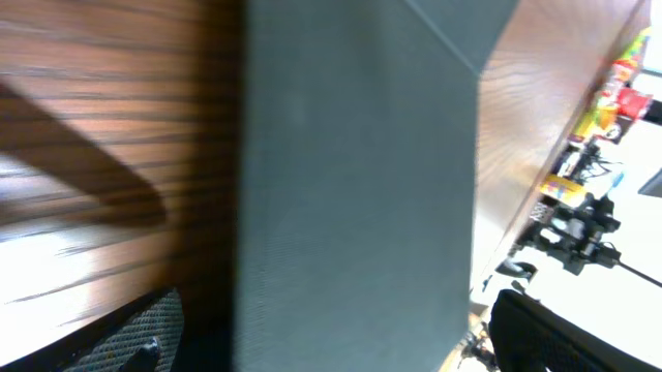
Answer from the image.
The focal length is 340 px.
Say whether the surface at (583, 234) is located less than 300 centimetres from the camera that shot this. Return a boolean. true
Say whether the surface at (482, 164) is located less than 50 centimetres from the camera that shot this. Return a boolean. true
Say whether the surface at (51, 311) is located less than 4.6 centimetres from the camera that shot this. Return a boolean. false
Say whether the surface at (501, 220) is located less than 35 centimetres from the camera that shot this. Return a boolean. false
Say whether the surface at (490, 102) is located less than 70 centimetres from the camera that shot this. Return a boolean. true
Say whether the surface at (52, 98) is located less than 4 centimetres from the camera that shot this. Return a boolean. false
